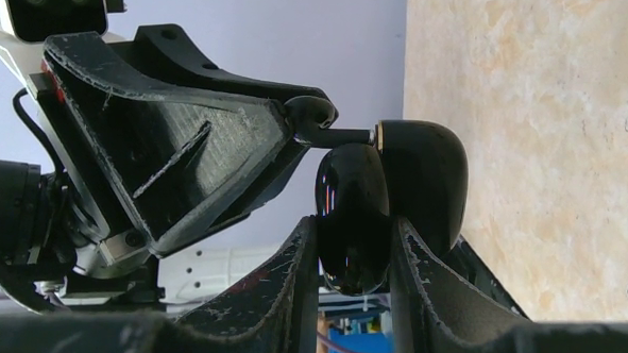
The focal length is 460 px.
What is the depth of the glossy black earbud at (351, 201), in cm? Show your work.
True span ~ 4.3 cm
Edge pixels: (348, 145), (358, 294)
Apparent span = sqrt((358 - 348)**2 + (294 - 145)**2) = 149 px
Distance from the camera = focal length * true span / apparent span = 460 * 4.3 / 149 = 13.3 cm
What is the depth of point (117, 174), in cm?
17.6
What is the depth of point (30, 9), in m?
0.205
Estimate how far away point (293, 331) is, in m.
0.081
